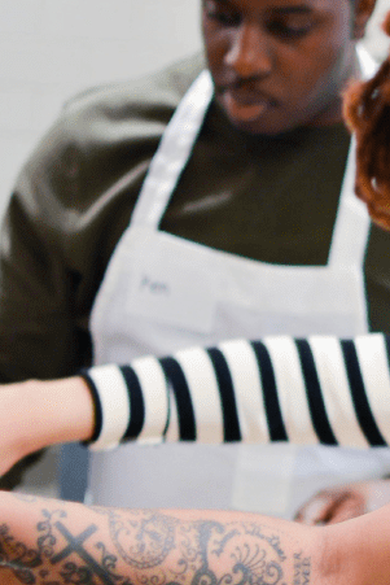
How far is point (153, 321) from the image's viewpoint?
7.13ft

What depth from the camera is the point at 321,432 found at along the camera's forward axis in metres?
1.64

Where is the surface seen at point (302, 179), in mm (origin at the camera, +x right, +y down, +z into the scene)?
(179, -187, 2201)

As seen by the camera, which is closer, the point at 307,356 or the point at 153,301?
the point at 307,356

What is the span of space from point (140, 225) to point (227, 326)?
226 mm

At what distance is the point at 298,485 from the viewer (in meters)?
2.11

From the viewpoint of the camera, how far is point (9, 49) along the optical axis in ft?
11.0

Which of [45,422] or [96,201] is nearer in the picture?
[45,422]

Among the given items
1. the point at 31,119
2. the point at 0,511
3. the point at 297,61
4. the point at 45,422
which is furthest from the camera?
the point at 31,119

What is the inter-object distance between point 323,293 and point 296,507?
35 centimetres

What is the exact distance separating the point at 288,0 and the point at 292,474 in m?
0.74

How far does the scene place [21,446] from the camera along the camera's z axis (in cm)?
144

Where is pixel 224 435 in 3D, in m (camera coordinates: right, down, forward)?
(0.04, 0.18, 1.63)

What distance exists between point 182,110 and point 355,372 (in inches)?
29.8

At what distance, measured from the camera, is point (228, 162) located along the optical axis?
223 cm

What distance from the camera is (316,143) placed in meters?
2.19

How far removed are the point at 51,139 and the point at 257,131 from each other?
0.38 meters

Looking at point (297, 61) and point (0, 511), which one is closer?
point (0, 511)

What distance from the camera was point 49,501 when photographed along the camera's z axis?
1.18 meters

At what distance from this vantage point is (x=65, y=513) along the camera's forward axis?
3.79ft

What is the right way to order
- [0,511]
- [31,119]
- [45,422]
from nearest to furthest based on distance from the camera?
[0,511]
[45,422]
[31,119]

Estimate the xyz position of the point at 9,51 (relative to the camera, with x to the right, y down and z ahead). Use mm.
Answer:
(-465, -603, 3339)

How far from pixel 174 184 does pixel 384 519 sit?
1159 millimetres
